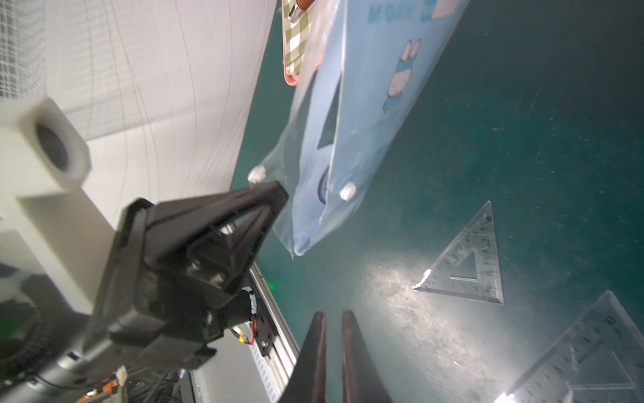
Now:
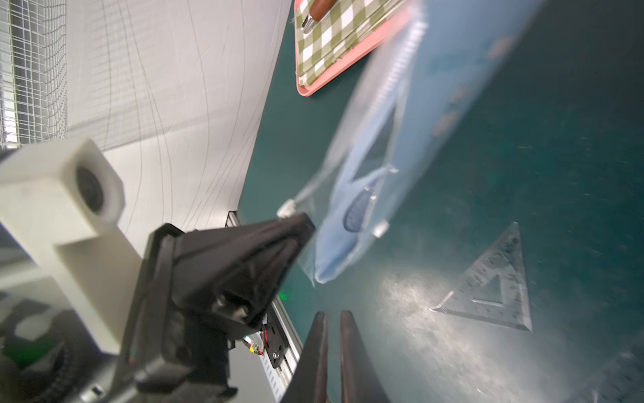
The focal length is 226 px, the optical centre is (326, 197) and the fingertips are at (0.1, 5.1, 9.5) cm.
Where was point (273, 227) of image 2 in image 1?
[245, 193]
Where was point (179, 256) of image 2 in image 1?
[152, 223]
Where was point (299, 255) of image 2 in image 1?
[274, 223]
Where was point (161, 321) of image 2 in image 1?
[132, 278]
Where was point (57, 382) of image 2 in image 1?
[30, 345]
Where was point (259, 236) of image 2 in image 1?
[231, 202]
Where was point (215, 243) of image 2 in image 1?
[187, 210]
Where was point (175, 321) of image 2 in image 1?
[148, 279]
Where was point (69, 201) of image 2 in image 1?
[29, 152]
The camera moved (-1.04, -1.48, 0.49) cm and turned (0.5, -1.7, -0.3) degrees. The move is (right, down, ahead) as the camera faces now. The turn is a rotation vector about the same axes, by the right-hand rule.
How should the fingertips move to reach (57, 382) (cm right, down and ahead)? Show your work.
Match in image 1: (30, 345)
Lens distortion: small
Corrected for the turn = (30, 345) rotated by (-0.5, 1.7, 0.3) degrees = (45, 341)
Disparity in y = 341 − 382 = -41 px
Pixels from centre = 341 − 197 = 144 px
Depth = (focal length × move down − pixels from centre × move ahead) ÷ disparity = (226 × (-1.48) − 144 × 0.49) ÷ (-41) = (-334.48 − 70.56) ÷ (-41) = -405.04 ÷ (-41) = 9.9 cm
Right of the camera ≈ -11.8 cm
Down from the camera ≈ 7.5 cm
Offset = (right, down, depth) − fingertips = (-11.8, 7.5, 9.9) − (0.1, 5.1, 9.5) = (-11.9, 2.4, 0.4) cm
Between the fingers? no
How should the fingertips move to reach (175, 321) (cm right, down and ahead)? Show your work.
Match in image 1: (148, 279)
Lens distortion: small, but non-square pixels can throw off triangulation
Depth ≈ 11.1 cm
Right of the camera ≈ -7.4 cm
Down from the camera ≈ 5.7 cm
Offset = (right, down, depth) − fingertips = (-7.4, 5.7, 11.1) − (0.1, 5.1, 9.5) = (-7.5, 0.6, 1.6) cm
Between the fingers? no
